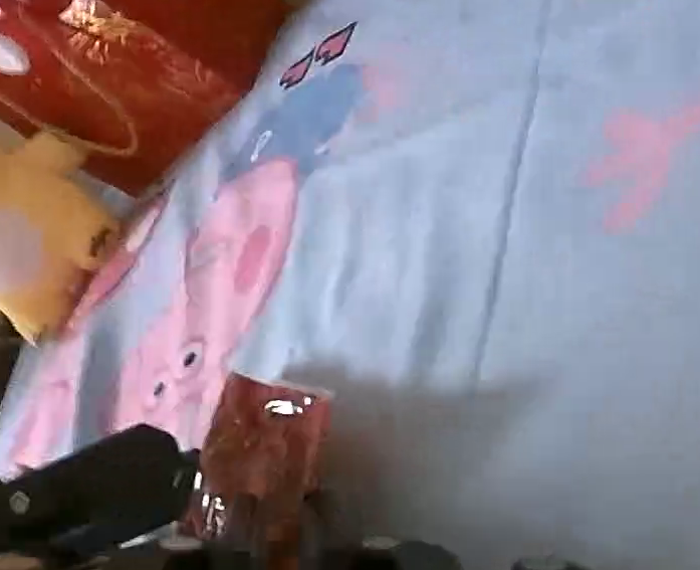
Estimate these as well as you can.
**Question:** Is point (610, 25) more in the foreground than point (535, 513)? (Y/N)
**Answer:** N

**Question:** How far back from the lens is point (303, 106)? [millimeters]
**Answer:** 354 mm

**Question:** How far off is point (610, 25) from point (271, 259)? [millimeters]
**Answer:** 155 mm

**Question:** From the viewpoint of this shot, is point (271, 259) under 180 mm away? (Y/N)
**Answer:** N

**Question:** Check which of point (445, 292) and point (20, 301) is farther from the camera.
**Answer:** Point (20, 301)

